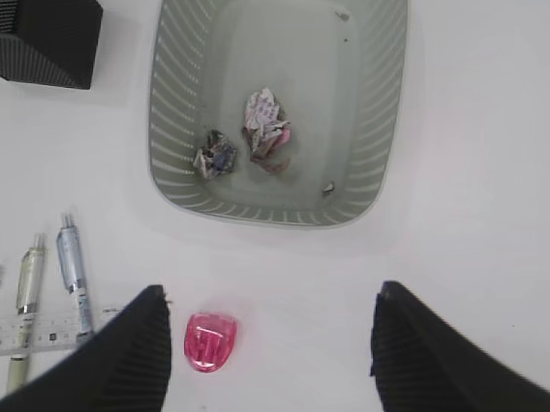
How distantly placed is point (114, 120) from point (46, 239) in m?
0.110

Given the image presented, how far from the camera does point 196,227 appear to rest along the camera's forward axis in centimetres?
38.1

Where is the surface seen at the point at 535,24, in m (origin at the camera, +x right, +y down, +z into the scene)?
(0.210, -0.146, 0.384)

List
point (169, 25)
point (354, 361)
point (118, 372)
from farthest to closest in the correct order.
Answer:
point (354, 361), point (169, 25), point (118, 372)

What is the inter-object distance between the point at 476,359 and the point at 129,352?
0.061m

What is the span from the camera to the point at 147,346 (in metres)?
0.098

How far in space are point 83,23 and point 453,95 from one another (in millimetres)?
295

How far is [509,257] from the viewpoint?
37.3 cm

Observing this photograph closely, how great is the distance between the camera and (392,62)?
32.0cm

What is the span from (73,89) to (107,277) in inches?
6.20

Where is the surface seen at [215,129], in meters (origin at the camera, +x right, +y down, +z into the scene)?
(-0.048, -0.062, 0.383)

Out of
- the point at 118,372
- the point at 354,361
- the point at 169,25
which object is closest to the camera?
the point at 118,372

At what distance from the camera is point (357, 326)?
14.66 inches

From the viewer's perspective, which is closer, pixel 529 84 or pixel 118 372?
pixel 118 372

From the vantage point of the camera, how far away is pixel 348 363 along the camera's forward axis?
0.370 metres

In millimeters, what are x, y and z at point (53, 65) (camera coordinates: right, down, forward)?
(-156, -100, 336)

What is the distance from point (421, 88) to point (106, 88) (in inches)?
10.14

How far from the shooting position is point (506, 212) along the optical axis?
0.376 m

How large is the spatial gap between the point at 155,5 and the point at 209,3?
0.178 feet

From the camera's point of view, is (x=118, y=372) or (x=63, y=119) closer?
(x=118, y=372)

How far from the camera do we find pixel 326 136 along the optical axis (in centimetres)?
38.2

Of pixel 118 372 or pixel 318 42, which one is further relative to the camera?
pixel 318 42

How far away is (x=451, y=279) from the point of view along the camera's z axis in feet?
1.225
